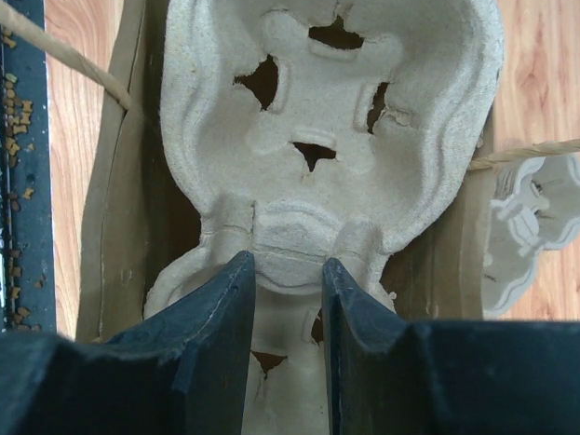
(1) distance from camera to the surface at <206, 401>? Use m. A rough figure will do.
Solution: 0.08 meters.
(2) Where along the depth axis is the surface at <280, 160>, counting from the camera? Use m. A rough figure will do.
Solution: Maybe 0.16 meters.
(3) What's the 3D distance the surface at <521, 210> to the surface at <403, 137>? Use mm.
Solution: I get 322 millimeters.
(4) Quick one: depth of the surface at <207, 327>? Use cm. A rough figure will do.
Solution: I'd estimate 8 centimeters.
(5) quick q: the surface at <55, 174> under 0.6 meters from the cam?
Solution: yep
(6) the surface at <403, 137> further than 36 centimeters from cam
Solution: nope
